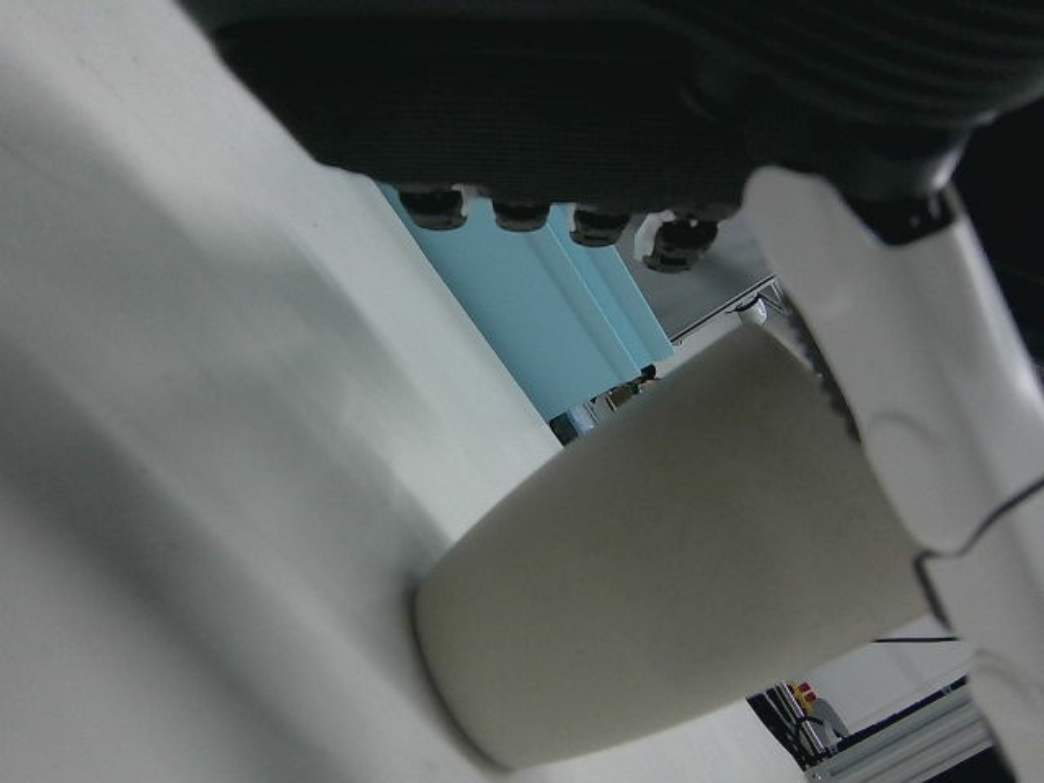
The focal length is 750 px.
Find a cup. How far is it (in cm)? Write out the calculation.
Pixel: (669, 571)
Opposite edges: (586, 434), (719, 705)
Apparent size = sqrt((719 - 586)^2 + (705 - 434)^2) = 302 px
Actual size: about 6.4 cm
Depth = focal length * actual size / apparent size = 750 * 6.4 / 302 = 15.9 cm
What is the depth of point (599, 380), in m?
0.614
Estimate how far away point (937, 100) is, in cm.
6.1
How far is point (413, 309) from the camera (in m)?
0.395
